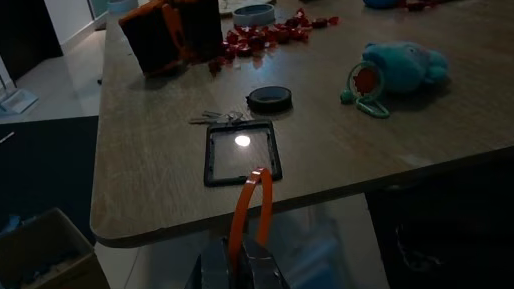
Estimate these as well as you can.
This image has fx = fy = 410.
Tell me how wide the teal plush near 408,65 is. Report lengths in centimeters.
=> 5 centimeters
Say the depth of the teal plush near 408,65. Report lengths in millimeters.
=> 404 millimeters
